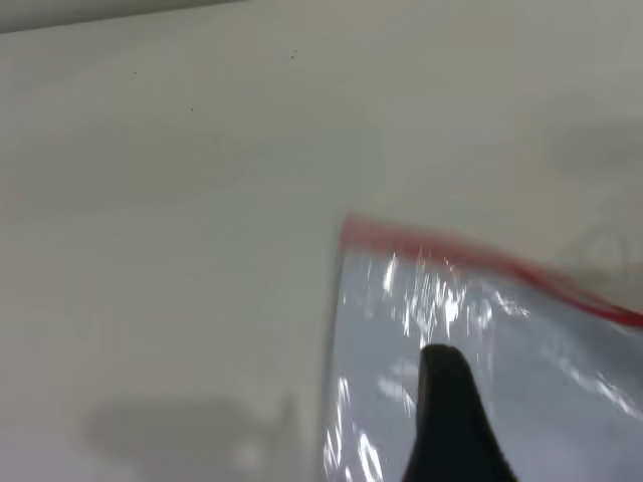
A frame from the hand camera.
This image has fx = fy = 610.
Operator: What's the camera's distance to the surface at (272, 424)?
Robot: 0.413 metres
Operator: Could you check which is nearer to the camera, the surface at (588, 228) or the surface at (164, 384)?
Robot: the surface at (164, 384)
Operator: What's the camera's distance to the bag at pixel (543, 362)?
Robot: 0.449 metres
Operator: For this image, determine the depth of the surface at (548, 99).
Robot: 0.532 metres
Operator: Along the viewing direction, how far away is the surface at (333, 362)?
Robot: 0.433 metres
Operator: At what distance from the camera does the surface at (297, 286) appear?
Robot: 0.446 metres
